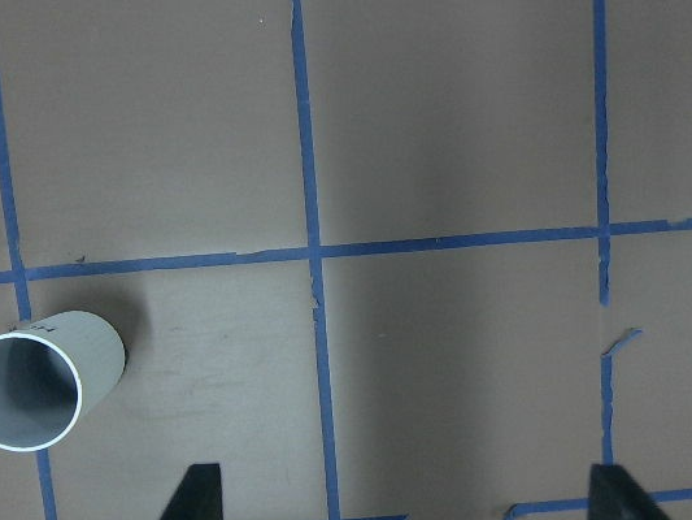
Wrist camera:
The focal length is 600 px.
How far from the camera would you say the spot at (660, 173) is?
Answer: The depth is 49.0 centimetres.
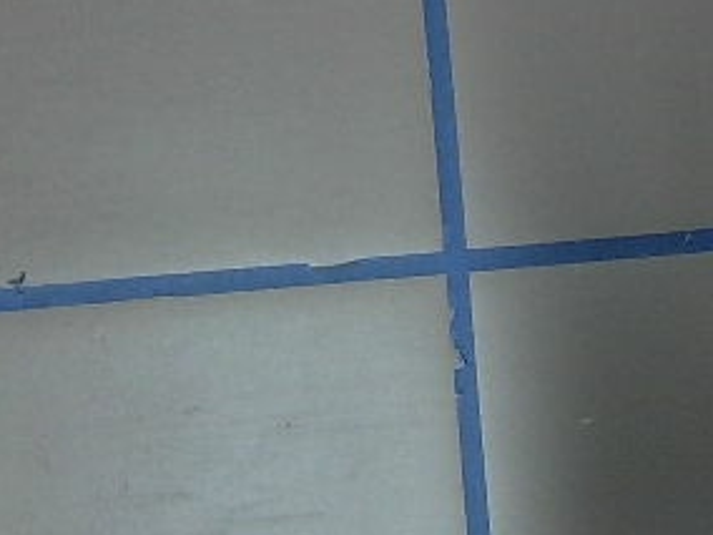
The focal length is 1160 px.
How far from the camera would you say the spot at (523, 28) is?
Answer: The depth is 49.2 centimetres.
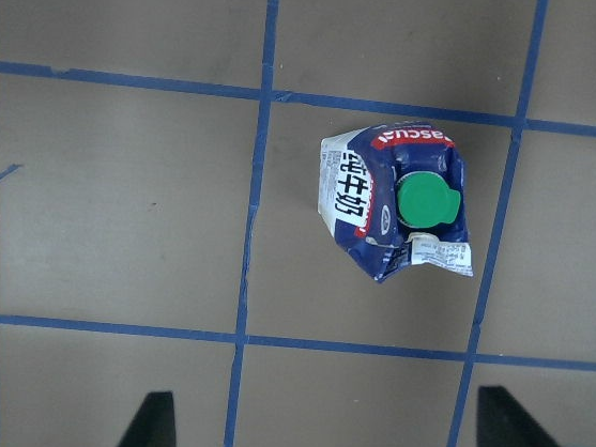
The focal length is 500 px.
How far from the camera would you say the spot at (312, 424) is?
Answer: The depth is 52.5 centimetres.
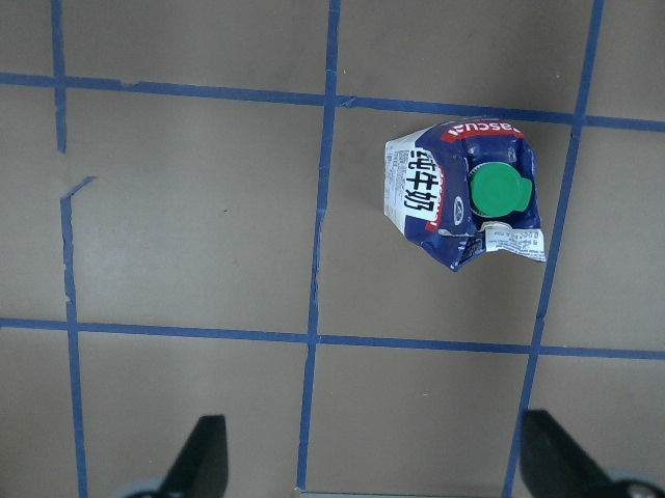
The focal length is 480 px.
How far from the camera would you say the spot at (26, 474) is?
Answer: The depth is 53.1 centimetres.
